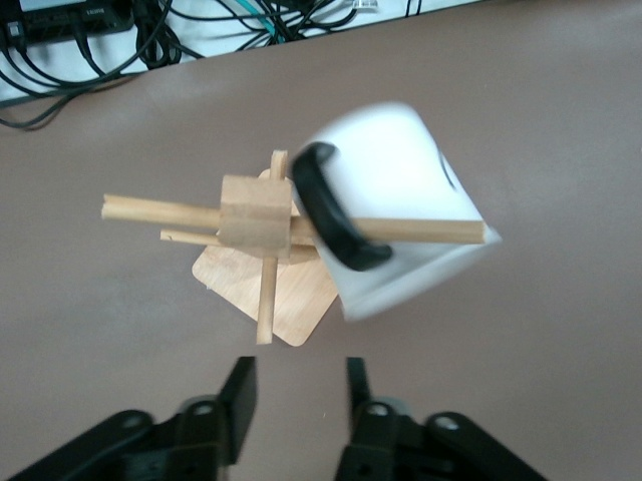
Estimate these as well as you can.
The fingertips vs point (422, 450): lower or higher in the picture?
higher
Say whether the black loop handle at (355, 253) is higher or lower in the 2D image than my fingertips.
higher
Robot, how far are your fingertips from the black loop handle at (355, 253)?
about 63 mm
